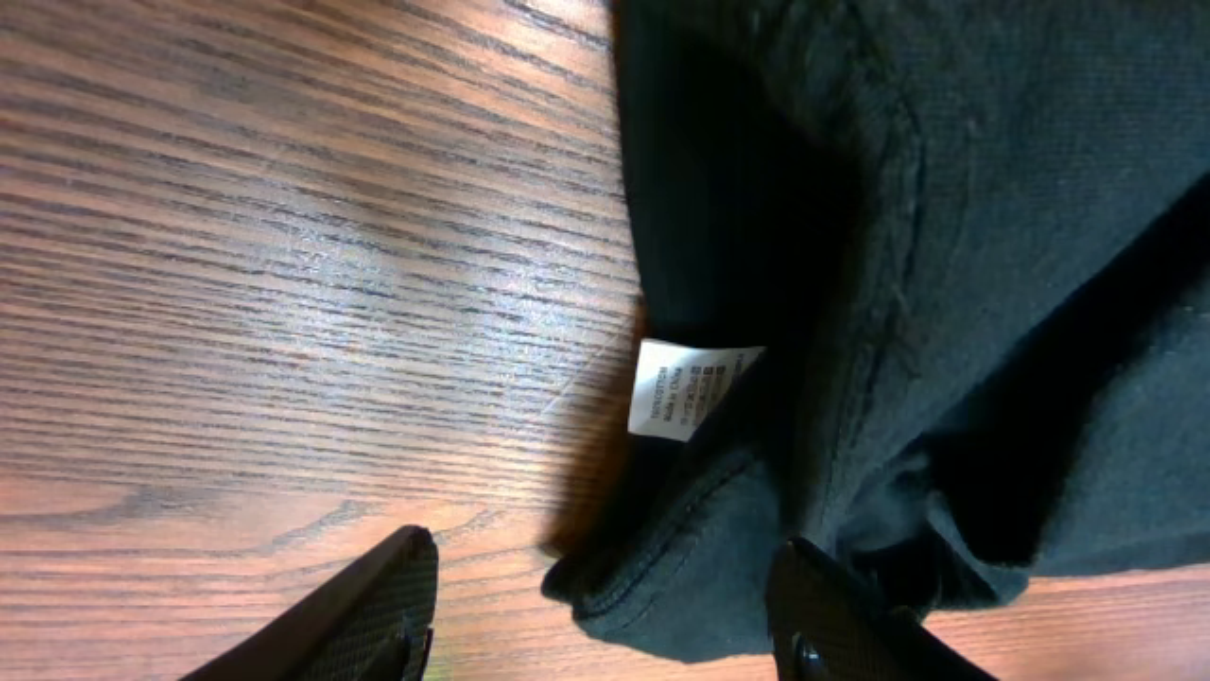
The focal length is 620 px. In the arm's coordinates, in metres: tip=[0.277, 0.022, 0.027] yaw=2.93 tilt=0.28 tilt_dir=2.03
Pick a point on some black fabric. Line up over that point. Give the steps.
Black fabric: pixel (917, 163)
Where the gripper would land: (569, 387)
Gap right in the picture ≈ 0.054 m
Gap up in the picture ≈ 0.048 m
Picture right, in the arm's axes = (cos(yaw), sin(yaw)) = (cos(2.93), sin(2.93)) = (-0.978, 0.210)
Picture up, in the arm's axes = (-sin(yaw), cos(yaw)) = (-0.210, -0.978)
Move = gap right · picture right + gap up · picture up = 0.054 · (-0.978, 0.210) + 0.048 · (-0.210, -0.978) = (-0.063, -0.036) m
New position = tip + move = (0.277, 0.022) + (-0.063, -0.036) = (0.214, -0.014) m
Length of the move = √((-0.063)² + (-0.036)²) = 0.073 m
Already lined up (within 0.02 m)? 0.073 ≥ 0.02, so no
